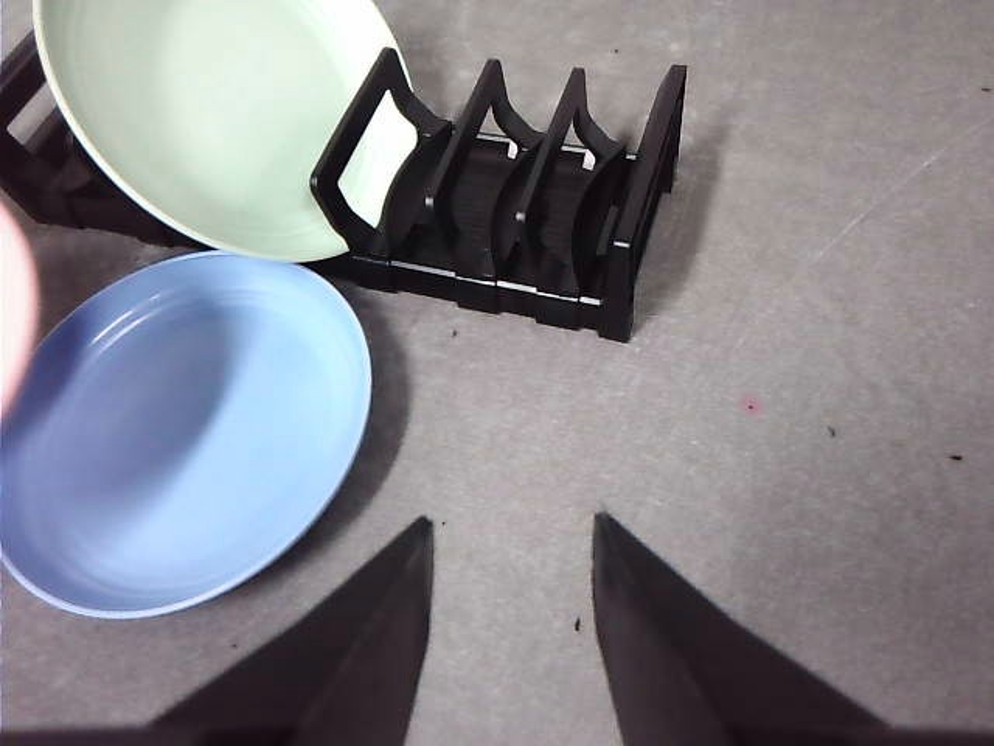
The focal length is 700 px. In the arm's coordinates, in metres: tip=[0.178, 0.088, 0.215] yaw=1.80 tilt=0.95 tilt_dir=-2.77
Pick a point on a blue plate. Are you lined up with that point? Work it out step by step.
Blue plate: at (184, 426)
Spot straight below the gripper: (599, 700)
Offset right in the image ≈ -0.206 m
Offset up in the image ≈ 0.130 m
Image right, in the arm's axes = (cos(yaw), sin(yaw)) = (cos(1.80), sin(1.80)) = (-0.227, 0.974)
Image up, in the arm's axes = (-sin(yaw), cos(yaw)) = (-0.974, -0.227)
Move = offset right * image right + offset up * image up = -0.206 * (-0.227, 0.974) + 0.130 * (-0.974, -0.227) = (-0.080, -0.230) m
Target = tip + move = (0.178, 0.088) + (-0.080, -0.230) = (0.098, -0.142) m
Length of the move = sqrt((-0.080)^2 + (-0.230)^2) = 0.244 m
Lined up (within 0.02 m)? 0.244 >= 0.02, so no
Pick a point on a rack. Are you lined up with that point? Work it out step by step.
Rack: at (522, 221)
Spot straight below the gripper: (599, 700)
Offset right in the image ≈ -0.018 m
Offset up in the image ≈ 0.189 m
Image right, in the arm's axes = (cos(yaw), sin(yaw)) = (cos(1.80), sin(1.80)) = (-0.227, 0.974)
Image up, in the arm's axes = (-sin(yaw), cos(yaw)) = (-0.974, -0.227)
Move = offset right * image right + offset up * image up = -0.018 * (-0.227, 0.974) + 0.189 * (-0.974, -0.227) = (-0.180, -0.060) m
Target = tip + move = (0.178, 0.088) + (-0.180, -0.060) = (-0.002, 0.028) m
Length of the move = sqrt((-0.180)^2 + (-0.060)^2) = 0.190 m
Lined up (within 0.02 m)? 0.190 >= 0.02, so no
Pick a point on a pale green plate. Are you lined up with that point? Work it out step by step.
Pale green plate: at (208, 104)
Spot straight below the gripper: (599, 700)
Offset right in the image ≈ -0.183 m
Offset up in the image ≈ 0.278 m
Image right, in the arm's axes = (cos(yaw), sin(yaw)) = (cos(1.80), sin(1.80)) = (-0.227, 0.974)
Image up, in the arm's axes = (-sin(yaw), cos(yaw)) = (-0.974, -0.227)
Move = offset right * image right + offset up * image up = -0.183 * (-0.227, 0.974) + 0.278 * (-0.974, -0.227) = (-0.229, -0.241) m
Target = tip + move = (0.178, 0.088) + (-0.229, -0.241) = (-0.051, -0.153) m
Length of the move = sqrt((-0.229)^2 + (-0.241)^2) = 0.332 m
Lined up (within 0.02 m)? 0.332 >= 0.02, so no
